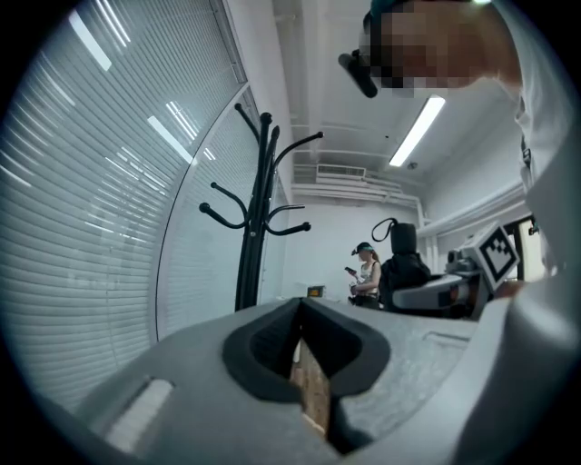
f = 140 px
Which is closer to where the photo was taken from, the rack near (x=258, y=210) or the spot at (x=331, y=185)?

The rack near (x=258, y=210)

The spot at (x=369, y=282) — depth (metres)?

1.50 m

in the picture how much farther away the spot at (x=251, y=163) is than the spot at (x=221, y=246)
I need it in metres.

0.26 m

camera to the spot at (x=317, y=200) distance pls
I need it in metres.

2.98 m

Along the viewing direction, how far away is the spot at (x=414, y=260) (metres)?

0.15 m

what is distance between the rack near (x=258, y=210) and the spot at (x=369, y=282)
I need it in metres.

1.69 m

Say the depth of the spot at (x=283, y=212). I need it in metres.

2.20 m

